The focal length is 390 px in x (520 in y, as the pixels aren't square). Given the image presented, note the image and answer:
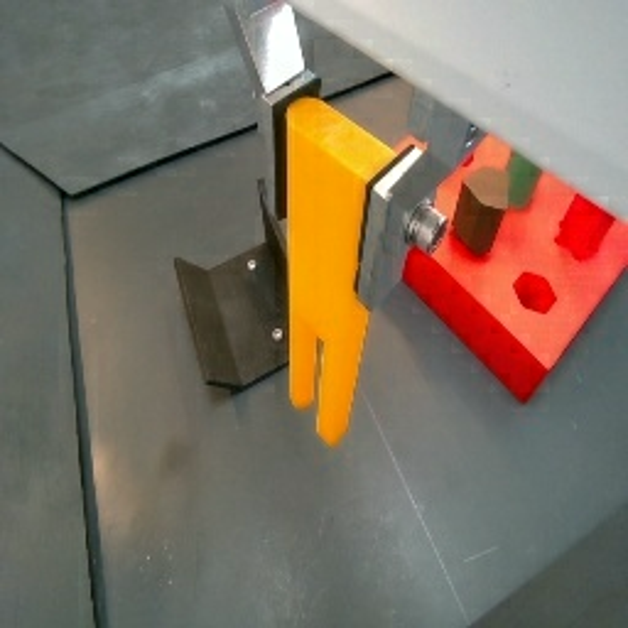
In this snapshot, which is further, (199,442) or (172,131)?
(172,131)

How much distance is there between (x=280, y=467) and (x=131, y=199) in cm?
33.4

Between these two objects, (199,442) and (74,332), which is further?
(74,332)

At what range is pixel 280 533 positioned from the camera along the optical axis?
1.013 feet

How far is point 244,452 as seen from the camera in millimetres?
340

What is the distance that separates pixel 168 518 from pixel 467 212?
32.5 cm

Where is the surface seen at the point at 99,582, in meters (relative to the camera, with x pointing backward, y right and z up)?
(-0.299, -0.163, -0.157)

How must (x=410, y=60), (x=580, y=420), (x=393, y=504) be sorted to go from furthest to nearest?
(x=580, y=420) → (x=393, y=504) → (x=410, y=60)

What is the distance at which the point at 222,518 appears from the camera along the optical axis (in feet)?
1.035

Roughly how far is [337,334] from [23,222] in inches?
17.11

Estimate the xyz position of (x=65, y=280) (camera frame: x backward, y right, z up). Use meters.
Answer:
(-0.426, -0.271, 0.030)

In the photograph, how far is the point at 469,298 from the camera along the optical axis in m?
0.344

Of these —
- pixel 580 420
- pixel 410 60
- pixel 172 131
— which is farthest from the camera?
pixel 172 131

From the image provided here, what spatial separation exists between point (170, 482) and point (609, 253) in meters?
0.428

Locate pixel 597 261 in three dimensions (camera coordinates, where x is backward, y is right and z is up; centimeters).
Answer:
(-35.1, 26.8, 3.8)

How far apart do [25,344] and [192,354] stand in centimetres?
15.2

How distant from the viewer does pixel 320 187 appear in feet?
0.428

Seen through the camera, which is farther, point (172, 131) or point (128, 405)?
point (172, 131)

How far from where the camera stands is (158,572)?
300 millimetres

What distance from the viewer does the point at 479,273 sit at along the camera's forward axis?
35.1 cm

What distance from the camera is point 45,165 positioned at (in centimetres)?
48.0

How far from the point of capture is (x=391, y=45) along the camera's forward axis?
8.1cm

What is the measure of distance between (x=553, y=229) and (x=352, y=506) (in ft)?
0.911
